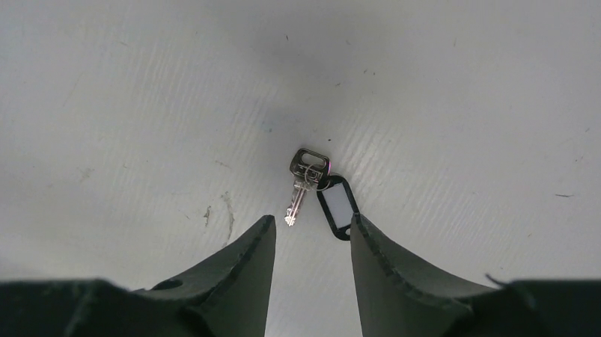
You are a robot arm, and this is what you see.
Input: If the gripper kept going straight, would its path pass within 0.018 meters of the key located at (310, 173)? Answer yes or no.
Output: no
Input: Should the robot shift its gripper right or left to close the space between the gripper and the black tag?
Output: right
